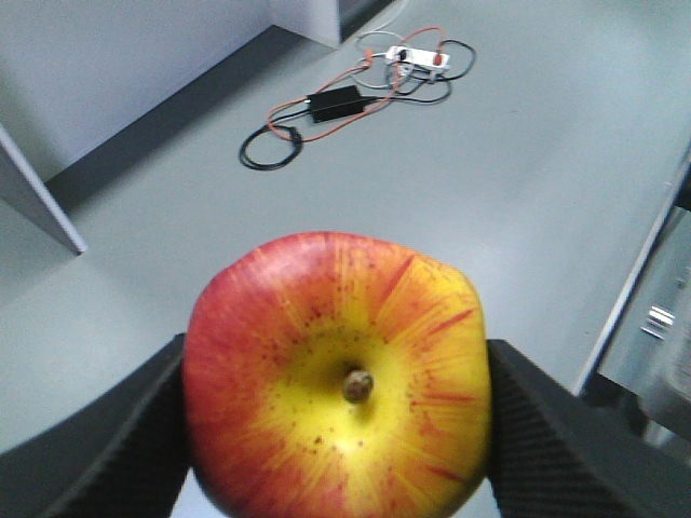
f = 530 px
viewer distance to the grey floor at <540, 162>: 159.3 cm.
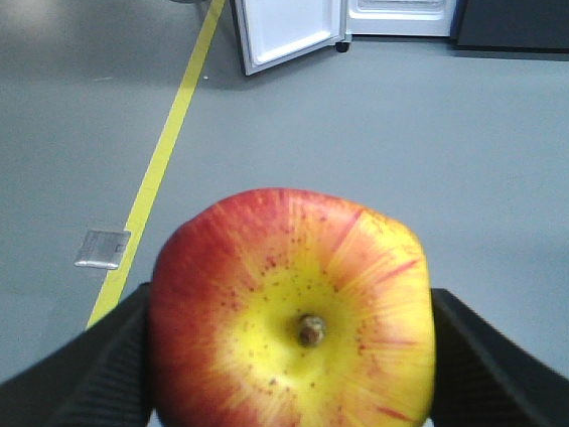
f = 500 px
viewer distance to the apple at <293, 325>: 10.2 cm.
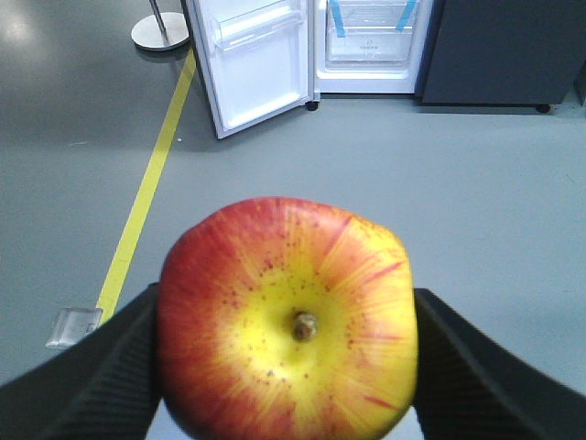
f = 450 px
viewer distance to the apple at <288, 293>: 10.7 cm.
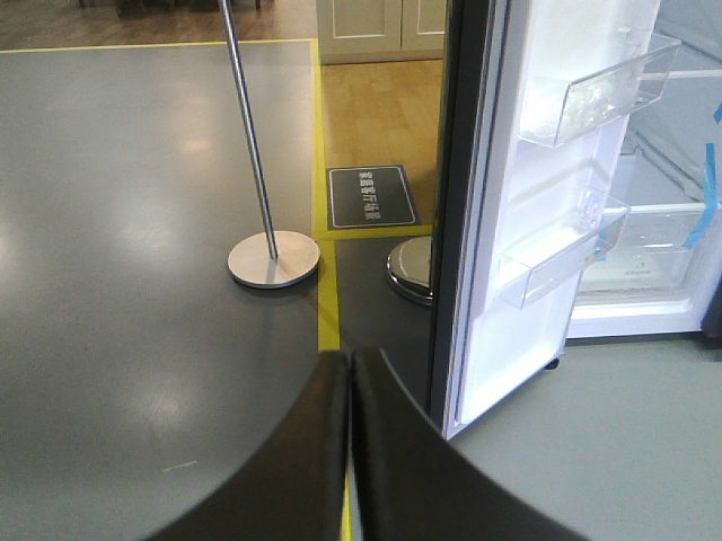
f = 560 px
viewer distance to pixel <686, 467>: 107.2 cm.
